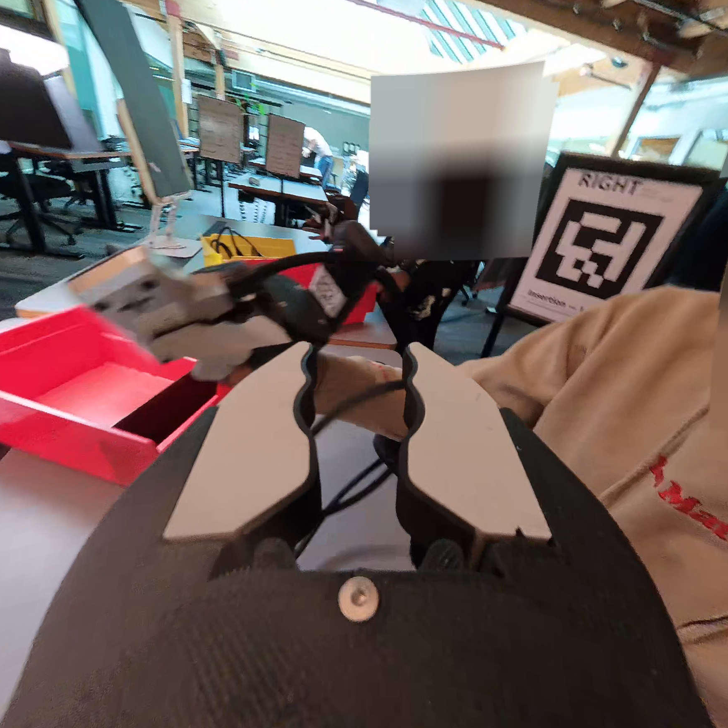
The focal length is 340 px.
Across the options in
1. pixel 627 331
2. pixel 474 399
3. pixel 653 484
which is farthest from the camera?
pixel 627 331

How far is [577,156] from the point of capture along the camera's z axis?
606 mm

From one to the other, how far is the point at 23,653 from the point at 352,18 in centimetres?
666.0

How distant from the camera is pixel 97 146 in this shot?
411 mm

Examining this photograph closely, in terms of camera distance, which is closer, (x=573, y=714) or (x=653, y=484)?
(x=573, y=714)

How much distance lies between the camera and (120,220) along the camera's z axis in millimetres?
3719

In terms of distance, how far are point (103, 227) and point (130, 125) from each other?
3.498 metres

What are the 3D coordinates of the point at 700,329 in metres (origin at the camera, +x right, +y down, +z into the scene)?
(0.299, -0.030, 0.302)

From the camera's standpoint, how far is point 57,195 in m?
2.868

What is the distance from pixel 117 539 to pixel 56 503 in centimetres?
41.1

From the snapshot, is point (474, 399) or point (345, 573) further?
point (474, 399)

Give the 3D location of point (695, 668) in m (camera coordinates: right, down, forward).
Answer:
(0.219, 0.202, 0.219)

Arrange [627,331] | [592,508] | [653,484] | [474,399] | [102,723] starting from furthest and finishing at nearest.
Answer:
[627,331]
[653,484]
[474,399]
[592,508]
[102,723]

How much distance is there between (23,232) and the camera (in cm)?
289.9

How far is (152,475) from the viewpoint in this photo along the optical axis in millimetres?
72

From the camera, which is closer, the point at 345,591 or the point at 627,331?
the point at 345,591

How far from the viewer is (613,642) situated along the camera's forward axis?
0.048 meters

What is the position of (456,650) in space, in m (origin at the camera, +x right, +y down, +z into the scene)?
(0.012, 0.038, 0.044)

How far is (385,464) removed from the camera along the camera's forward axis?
477mm

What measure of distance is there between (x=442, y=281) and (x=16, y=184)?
3249 millimetres

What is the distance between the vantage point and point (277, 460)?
7.6cm

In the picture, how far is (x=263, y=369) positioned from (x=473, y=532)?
0.250 feet
